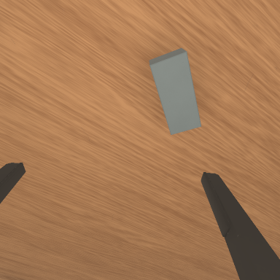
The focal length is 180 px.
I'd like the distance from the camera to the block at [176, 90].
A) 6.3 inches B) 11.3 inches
A
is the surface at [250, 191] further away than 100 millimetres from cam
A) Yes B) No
A
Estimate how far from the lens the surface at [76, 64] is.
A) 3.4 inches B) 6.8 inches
B
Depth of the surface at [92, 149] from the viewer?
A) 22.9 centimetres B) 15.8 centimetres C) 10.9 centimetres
A
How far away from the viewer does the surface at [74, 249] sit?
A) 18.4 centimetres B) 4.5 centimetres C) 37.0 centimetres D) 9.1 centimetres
C
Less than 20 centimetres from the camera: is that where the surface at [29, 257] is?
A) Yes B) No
B
